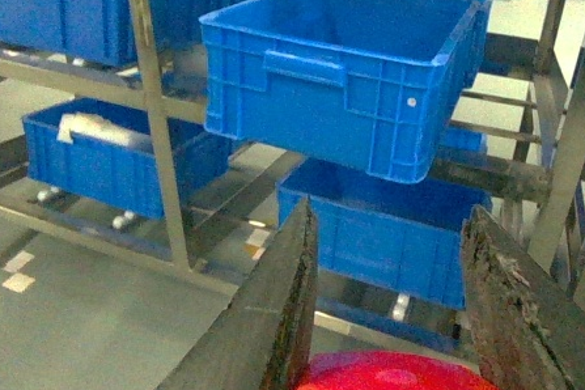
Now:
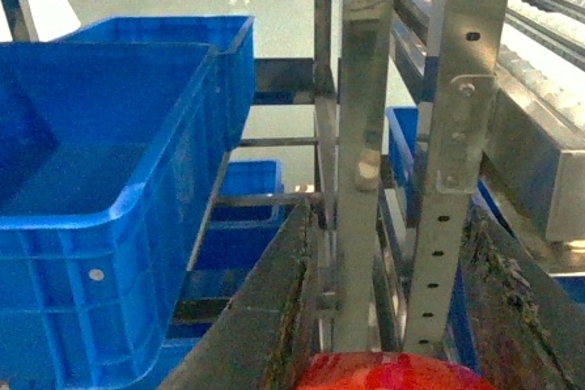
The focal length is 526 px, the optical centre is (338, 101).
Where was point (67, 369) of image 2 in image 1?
[375, 160]
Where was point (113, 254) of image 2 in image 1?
[425, 90]
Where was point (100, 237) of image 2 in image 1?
[422, 76]
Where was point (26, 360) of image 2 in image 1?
[354, 149]
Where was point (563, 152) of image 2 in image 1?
out of view
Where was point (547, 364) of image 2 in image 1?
on the gripper
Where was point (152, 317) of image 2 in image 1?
[427, 148]
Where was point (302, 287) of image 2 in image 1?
on the gripper
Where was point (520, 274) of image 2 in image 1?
on the gripper
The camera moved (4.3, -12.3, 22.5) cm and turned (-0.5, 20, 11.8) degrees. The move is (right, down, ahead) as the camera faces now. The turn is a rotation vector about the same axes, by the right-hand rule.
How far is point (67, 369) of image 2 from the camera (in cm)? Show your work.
Same point in image 1: (375, 160)
Lens distortion: small
With the camera's turn undone = (375, 160) rotated by (0.5, -20, -11.8) degrees = (200, 168)
Shift in y = 168 - 369 = -201 px
Pixels from centre = 168 - 101 = 67 px
Depth = (focal length * move down - pixels from centre * move ahead) / shift = (526 * (-12.3) - 67 * 22.5) / (-201) = (-6469.8 - 1507.5) / (-201) = -7977.3 / (-201) = 39.7 cm
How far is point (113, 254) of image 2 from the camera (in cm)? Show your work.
Same point in image 1: (425, 90)
Lens distortion: small
With the camera's turn undone = (425, 90) rotated by (0.5, -20, -11.8) degrees = (236, 87)
Shift in y = 87 - 254 = -167 px
Pixels from centre = 87 - 101 = -14 px
Depth = (focal length * move down - pixels from centre * move ahead) / shift = (526 * (-12.3) - (-14) * 22.5) / (-167) = (-6469.8 - (-315)) / (-167) = -6154.8 / (-167) = 36.9 cm
